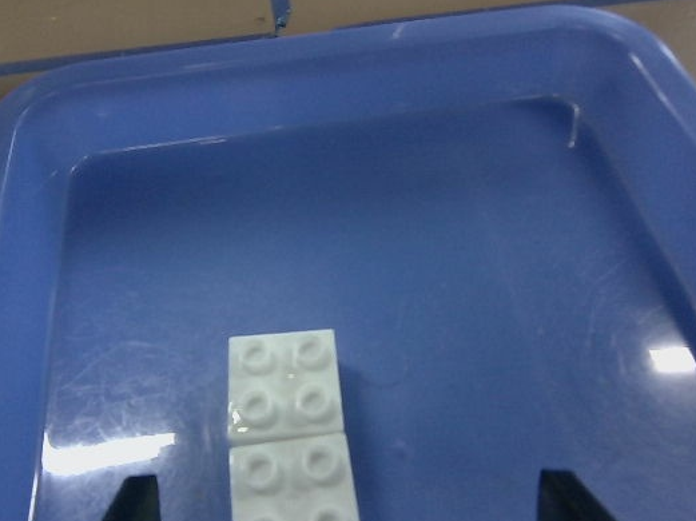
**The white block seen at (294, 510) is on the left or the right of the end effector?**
left

